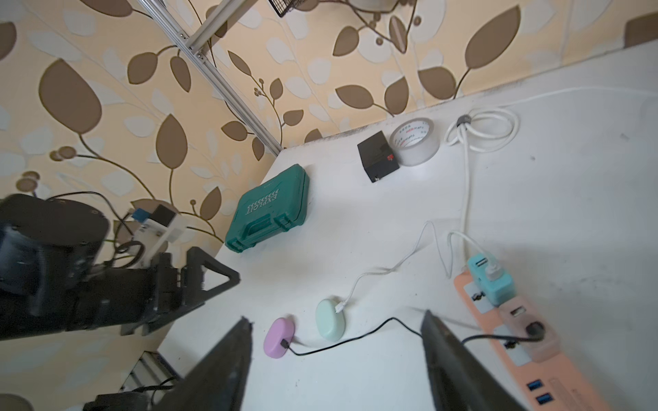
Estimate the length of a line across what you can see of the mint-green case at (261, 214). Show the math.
Real span ≈ 26.6 cm
Edges: (226, 235), (308, 188)
Span in pixels = √((308 − 226)² + (235 − 188)²) = 95 px
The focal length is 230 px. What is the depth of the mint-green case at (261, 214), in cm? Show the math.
Depth = focal length × real span ÷ span in pixels = 230 × 26.6 ÷ 95 = 64.4 cm
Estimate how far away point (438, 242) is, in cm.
36.2
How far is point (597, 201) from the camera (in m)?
0.283
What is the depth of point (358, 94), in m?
0.654
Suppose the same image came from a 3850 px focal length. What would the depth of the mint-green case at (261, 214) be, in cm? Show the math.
Depth = focal length × real span ÷ span in pixels = 3850 × 26.6 ÷ 95 = 1078.0 cm
